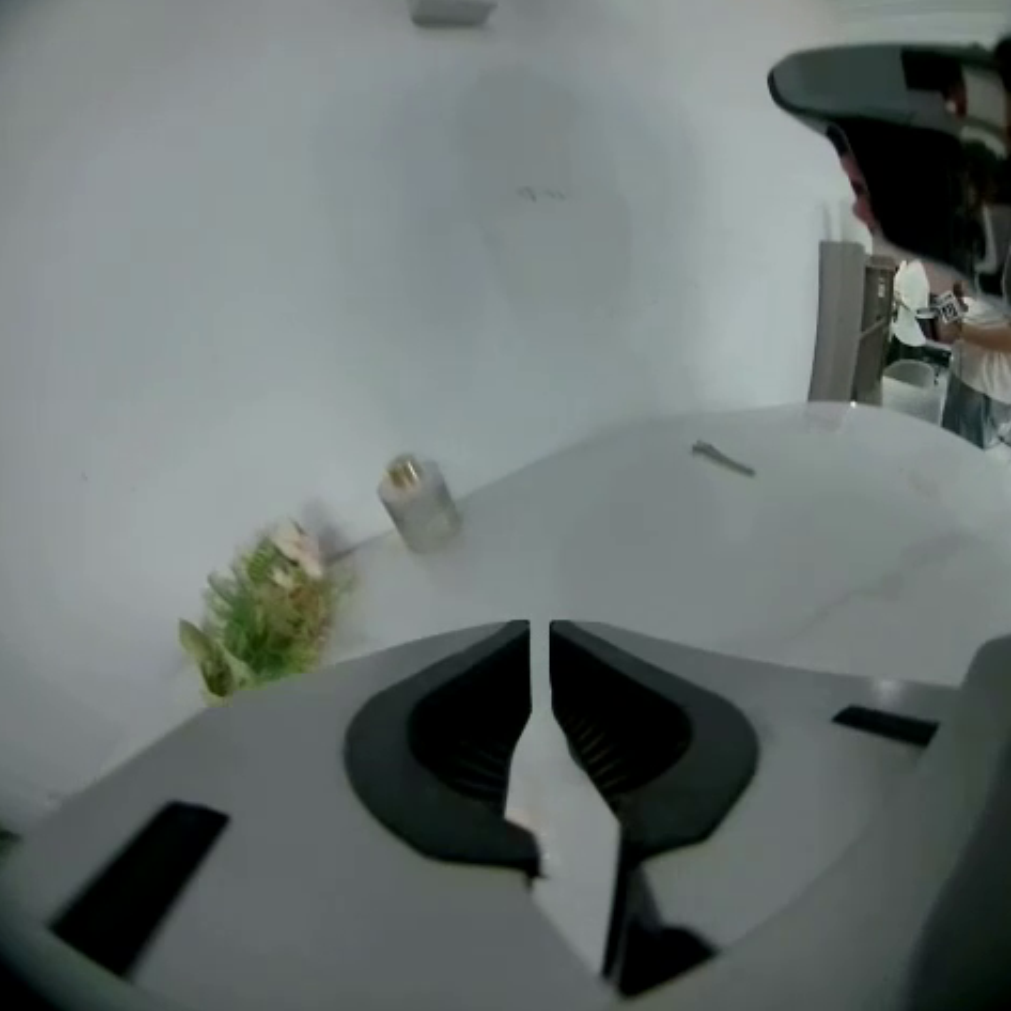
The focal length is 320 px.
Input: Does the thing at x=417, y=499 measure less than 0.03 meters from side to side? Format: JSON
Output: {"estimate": false}
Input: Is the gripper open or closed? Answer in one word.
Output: Open
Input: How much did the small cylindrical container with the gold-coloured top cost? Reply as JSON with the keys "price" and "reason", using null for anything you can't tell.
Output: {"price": null, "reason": "The photo doesn't show what the container cost."}
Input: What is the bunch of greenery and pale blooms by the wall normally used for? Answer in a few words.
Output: Decorating a room
